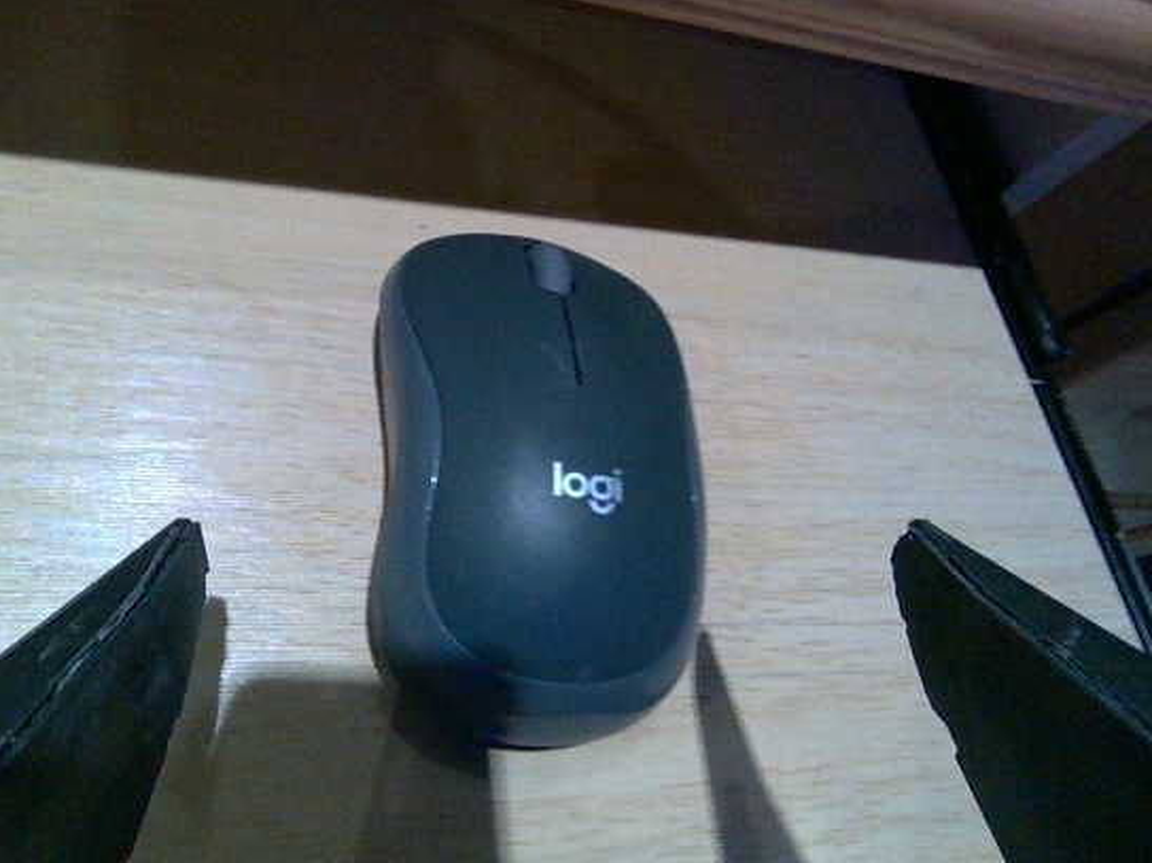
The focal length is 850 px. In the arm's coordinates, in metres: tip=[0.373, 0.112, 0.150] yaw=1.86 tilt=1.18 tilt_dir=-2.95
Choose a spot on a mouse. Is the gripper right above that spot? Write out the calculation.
Mouse: at (539, 484)
Where the gripper would land: (500, 604)
Gap right in the image ≈ 0.005 m
Gap up in the image ≈ 0.016 m
Image right, in the arm's axes = (cos(yaw), sin(yaw)) = (cos(1.86), sin(1.86)) = (-0.285, 0.958)
Image up, in the arm's axes = (-sin(yaw), cos(yaw)) = (-0.958, -0.285)
Move = gap right × image right + gap up × image up = 0.005 × (-0.285, 0.958) + 0.016 × (-0.958, -0.285) = (-0.017, 0.000) m
New position = tip + move = (0.373, 0.112) + (-0.017, 0.000) = (0.356, 0.112) m
Length of the move = √((-0.017)² + 0.000²) = 0.017 m
Lined up (within 0.02 m)? 0.017 < 0.02, so yes
